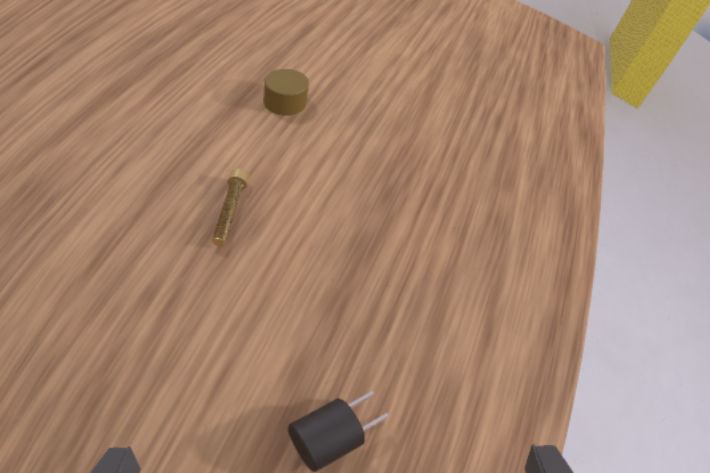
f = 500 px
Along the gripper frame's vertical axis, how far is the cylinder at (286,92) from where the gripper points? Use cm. Up by 6.1 cm
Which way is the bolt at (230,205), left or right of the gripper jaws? Left
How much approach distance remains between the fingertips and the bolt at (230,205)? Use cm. 18.2 cm
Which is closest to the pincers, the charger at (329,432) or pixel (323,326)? The charger at (329,432)
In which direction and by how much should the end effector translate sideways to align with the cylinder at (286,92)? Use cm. Left by 4.0 cm
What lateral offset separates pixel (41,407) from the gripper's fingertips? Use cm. Left by 15.0 cm
